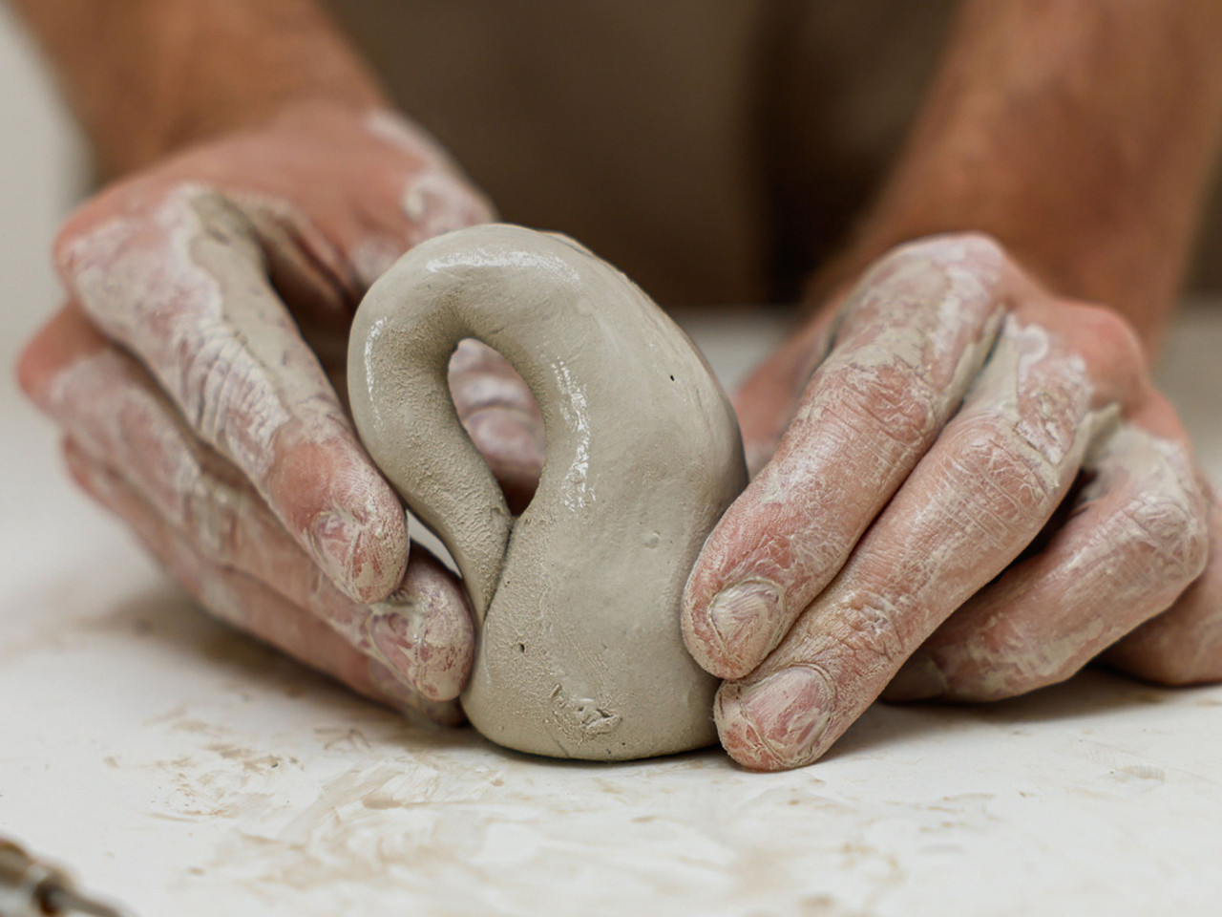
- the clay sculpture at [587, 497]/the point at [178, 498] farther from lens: point at [178, 498]
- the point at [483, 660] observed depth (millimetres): 272
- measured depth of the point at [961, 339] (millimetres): 292
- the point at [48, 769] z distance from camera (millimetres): 274
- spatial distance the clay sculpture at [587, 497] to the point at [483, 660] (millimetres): 32
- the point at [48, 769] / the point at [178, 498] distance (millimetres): 61
